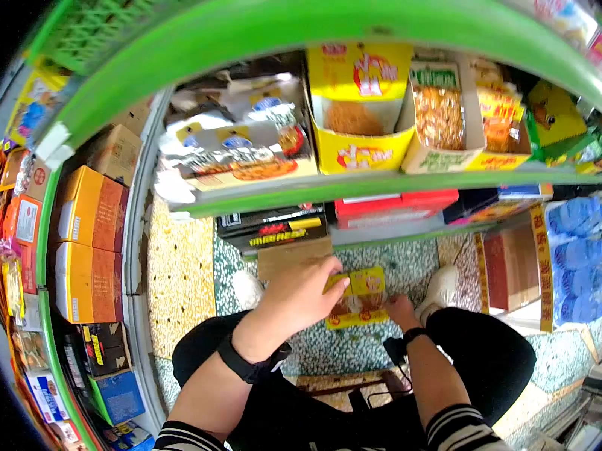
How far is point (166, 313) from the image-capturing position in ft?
2.65

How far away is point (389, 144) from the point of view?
0.23m

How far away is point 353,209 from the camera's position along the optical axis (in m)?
0.46

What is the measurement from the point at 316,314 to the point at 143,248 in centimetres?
91.2

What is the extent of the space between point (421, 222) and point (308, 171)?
1.347ft

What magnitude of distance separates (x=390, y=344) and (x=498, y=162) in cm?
41.9

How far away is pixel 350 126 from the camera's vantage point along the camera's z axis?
267mm

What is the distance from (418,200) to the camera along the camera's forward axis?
41.1 cm

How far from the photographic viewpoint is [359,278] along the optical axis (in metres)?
0.70

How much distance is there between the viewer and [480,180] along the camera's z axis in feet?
0.99

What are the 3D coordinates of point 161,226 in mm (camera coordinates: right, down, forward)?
(-619, 6, 890)

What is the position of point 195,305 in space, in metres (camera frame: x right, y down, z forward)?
(-0.415, 0.307, 0.801)

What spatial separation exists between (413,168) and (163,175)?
14.79 inches

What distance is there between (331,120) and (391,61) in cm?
10.6

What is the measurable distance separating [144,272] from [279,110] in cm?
95.6

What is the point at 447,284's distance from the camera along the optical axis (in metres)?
0.60

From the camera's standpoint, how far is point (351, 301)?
0.69 meters

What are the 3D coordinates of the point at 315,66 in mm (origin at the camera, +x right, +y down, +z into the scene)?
(11, -172, 207)
